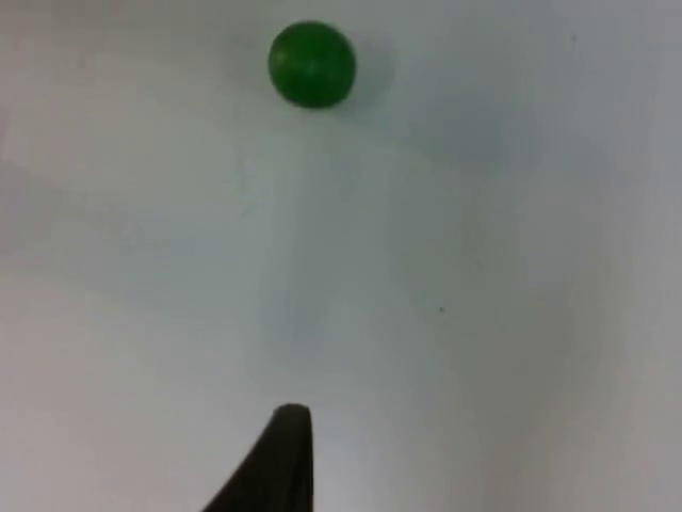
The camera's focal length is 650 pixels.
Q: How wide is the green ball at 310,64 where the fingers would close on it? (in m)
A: 0.046 m.
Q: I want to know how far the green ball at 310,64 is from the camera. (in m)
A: 0.324 m.
